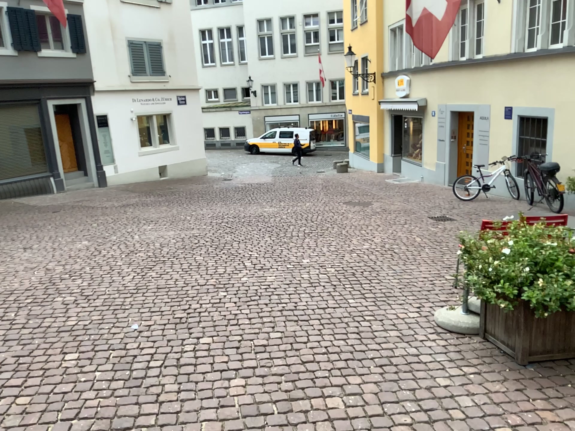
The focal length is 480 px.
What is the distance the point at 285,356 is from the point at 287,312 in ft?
3.19

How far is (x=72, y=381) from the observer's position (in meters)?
3.08

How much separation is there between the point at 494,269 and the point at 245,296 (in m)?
2.51

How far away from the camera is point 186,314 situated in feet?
14.2

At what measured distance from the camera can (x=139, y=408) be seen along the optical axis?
8.99 ft

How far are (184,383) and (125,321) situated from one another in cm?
138

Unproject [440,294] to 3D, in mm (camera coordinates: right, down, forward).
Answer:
(1567, 779, 4723)

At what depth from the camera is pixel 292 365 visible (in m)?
3.27

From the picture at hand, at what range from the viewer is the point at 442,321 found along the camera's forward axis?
3.83 metres

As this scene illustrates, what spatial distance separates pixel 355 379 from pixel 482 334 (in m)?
1.22

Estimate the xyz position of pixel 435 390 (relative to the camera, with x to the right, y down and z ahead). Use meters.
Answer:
(0.93, 1.06, 2.88)

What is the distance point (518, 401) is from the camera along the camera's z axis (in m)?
2.76

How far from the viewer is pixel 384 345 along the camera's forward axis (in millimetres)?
3564

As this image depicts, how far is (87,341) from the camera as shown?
12.2 ft

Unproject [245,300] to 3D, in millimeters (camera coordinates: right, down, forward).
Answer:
(-374, 843, 4707)

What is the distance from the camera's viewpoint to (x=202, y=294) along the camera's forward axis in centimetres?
495
